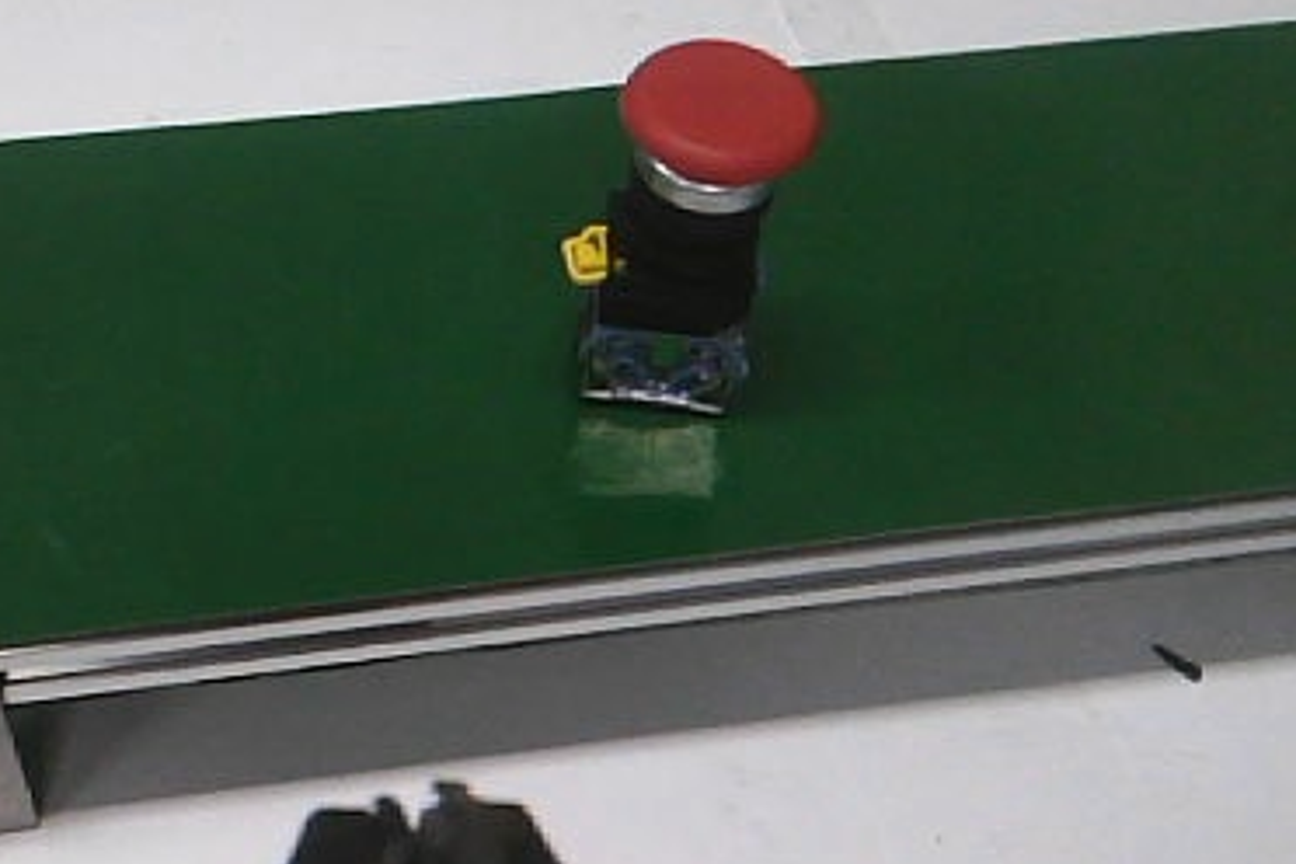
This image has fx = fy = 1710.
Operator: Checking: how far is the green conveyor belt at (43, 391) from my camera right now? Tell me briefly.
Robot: The green conveyor belt at (43, 391) sits 379 mm from the camera.
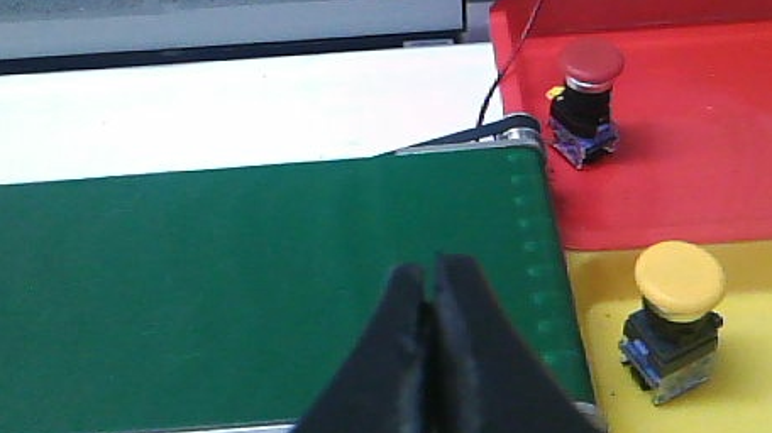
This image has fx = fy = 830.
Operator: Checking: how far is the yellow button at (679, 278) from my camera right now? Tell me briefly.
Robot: The yellow button at (679, 278) sits 356 mm from the camera.
